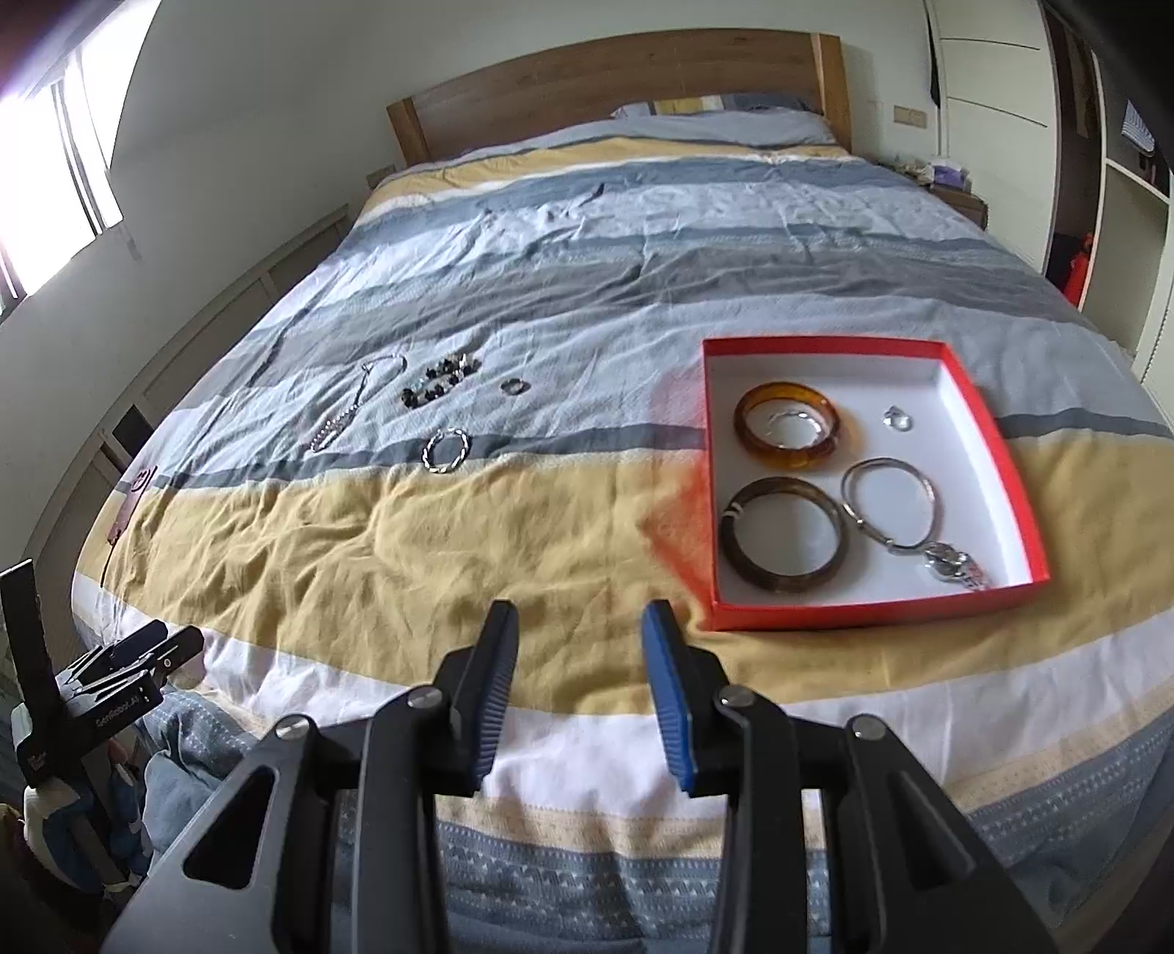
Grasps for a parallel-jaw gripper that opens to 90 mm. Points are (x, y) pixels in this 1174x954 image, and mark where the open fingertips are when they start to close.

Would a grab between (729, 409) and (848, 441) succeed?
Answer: Yes

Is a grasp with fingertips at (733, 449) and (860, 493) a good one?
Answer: No

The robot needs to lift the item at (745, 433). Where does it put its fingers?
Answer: [[727, 412], [849, 437]]

